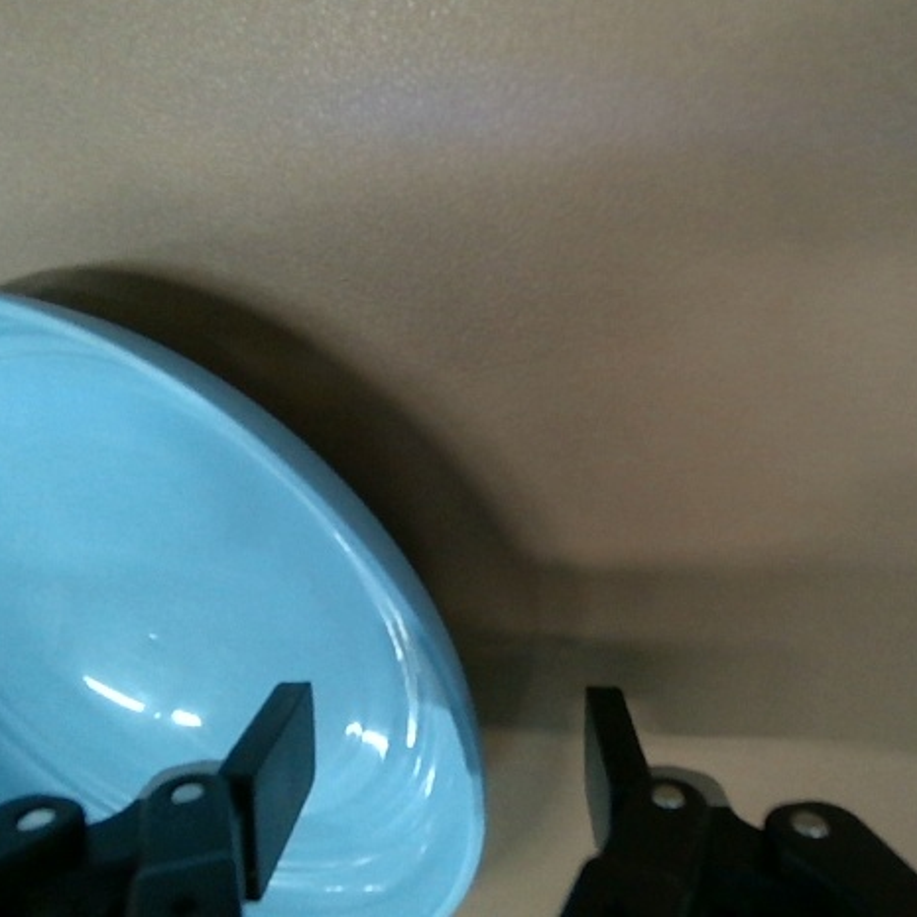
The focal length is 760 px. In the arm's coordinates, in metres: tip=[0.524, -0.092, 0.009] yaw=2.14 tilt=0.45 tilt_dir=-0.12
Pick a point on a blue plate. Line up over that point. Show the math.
Blue plate: at (111, 551)
Where the gripper would land: (473, 679)
Offset right in the picture ~ -0.089 m
Offset up in the picture ~ 0.024 m
Picture right, in the arm's axes = (cos(yaw), sin(yaw)) = (cos(2.14), sin(2.14)) = (-0.539, 0.842)
Picture up, in the arm's axes = (-sin(yaw), cos(yaw)) = (-0.842, -0.539)
Move = offset right * picture right + offset up * picture up = -0.089 * (-0.539, 0.842) + 0.024 * (-0.842, -0.539) = (0.028, -0.088) m
Target = tip + move = (0.524, -0.092) + (0.028, -0.088) = (0.552, -0.180) m
Distance to move = sqrt(0.028**2 + (-0.088)**2) = 0.092 m
Lined up before moving (within 0.02 m)? 0.092 >= 0.02, so no
